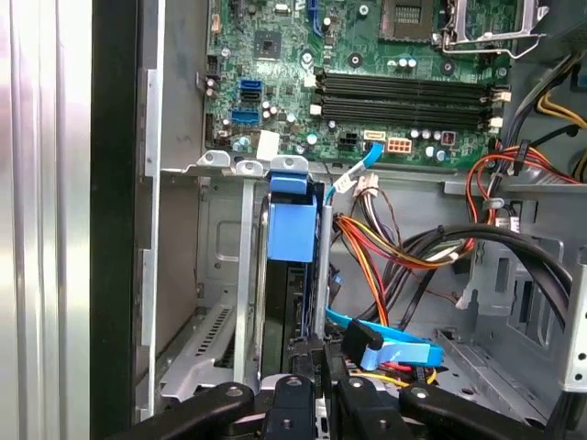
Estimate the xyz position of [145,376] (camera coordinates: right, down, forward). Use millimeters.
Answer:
(-69, 71, 167)

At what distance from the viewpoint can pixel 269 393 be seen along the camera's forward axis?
11.4cm

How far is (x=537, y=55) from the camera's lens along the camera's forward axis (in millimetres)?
290

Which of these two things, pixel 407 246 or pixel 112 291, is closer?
pixel 112 291

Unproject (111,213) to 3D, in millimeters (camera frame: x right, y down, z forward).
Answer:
(-77, -5, 152)

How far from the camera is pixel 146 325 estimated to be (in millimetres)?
164

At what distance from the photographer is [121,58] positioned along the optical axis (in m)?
0.14

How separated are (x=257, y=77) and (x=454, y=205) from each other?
202 mm

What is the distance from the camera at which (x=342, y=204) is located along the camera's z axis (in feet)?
1.04

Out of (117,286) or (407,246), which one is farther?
(407,246)

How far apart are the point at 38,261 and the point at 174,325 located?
0.18 m

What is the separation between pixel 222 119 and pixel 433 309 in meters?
0.25

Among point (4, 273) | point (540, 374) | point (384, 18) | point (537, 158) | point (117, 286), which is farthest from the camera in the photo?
point (4, 273)

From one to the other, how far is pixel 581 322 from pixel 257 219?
0.16 m

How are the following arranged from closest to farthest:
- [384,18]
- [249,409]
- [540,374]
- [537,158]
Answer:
1. [249,409]
2. [540,374]
3. [537,158]
4. [384,18]

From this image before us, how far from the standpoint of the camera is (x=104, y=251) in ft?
0.51

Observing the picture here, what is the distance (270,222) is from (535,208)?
202 millimetres

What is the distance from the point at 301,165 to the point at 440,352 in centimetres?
10.3

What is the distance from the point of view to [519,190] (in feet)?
0.86

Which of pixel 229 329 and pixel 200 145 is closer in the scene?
pixel 229 329

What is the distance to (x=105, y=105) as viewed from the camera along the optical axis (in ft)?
0.48

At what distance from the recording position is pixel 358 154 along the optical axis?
306 mm

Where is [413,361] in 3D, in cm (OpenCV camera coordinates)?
(5.1, 5.9, 15.4)
